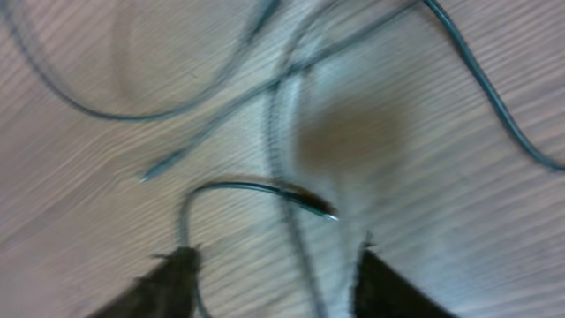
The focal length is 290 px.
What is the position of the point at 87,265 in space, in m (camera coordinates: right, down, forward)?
(-0.181, 0.101, 0.267)

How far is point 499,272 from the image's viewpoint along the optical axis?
0.634ft

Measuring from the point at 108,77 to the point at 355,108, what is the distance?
0.631 feet

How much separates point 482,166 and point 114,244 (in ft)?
0.98

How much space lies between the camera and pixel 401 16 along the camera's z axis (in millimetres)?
177

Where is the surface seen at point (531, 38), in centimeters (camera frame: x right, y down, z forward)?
(14.6, -6.9, 16.5)

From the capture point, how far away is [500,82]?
0.565 ft

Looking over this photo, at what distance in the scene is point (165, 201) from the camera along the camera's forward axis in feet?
0.78

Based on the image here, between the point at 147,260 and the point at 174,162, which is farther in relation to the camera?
the point at 147,260

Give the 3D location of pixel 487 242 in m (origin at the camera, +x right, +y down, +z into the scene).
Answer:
(0.140, 0.057, 0.191)

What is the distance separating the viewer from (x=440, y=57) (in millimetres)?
177

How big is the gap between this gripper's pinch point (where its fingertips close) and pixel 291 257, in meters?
0.14

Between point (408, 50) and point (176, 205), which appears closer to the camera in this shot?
point (408, 50)

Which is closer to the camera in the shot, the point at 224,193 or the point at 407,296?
the point at 407,296

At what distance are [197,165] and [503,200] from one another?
215 millimetres

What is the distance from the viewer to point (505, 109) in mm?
175

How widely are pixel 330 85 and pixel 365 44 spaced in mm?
33

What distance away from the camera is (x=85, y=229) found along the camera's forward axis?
259 mm

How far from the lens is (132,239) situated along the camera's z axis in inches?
9.86

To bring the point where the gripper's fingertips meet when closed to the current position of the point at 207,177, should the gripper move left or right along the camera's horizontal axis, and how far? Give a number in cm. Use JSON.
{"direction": "left", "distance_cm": 5.6}

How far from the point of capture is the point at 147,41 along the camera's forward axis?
0.21 meters

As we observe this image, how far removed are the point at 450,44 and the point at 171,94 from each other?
193 millimetres

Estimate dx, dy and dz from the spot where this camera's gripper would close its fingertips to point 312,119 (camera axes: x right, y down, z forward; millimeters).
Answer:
(23, -61, 105)

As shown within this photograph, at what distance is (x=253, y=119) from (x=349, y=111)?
6.7 centimetres

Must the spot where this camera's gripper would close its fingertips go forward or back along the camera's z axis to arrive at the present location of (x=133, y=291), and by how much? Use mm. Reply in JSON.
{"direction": "back", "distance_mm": 33}

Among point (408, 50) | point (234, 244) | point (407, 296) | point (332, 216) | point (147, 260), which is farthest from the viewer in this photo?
point (147, 260)

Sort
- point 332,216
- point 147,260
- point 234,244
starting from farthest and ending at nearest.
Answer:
point 147,260 > point 234,244 > point 332,216
